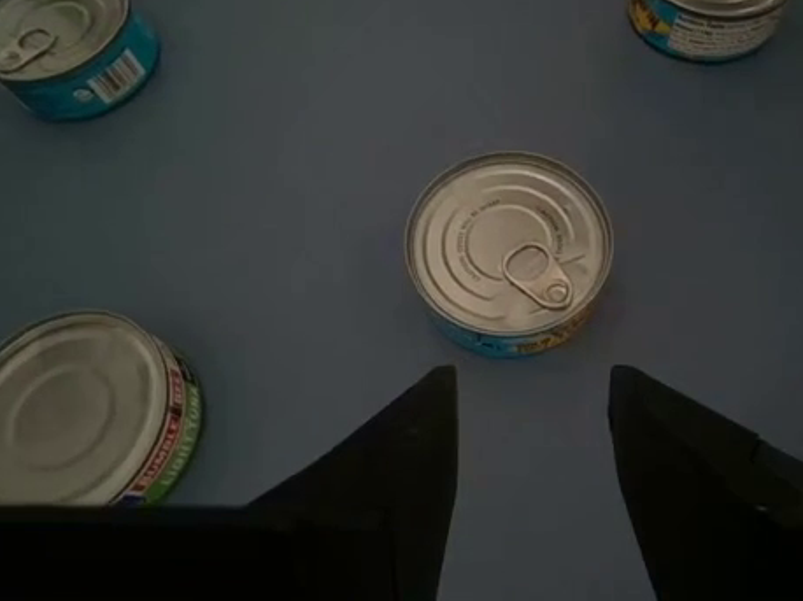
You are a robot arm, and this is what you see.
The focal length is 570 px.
- Would the tin go between two walls 14cm apart? Write 1 for yes and 0 for no.
= 1
- From this vantage point, how far off is the tin? Give it in cm. Leave out the unit.
= 23.5
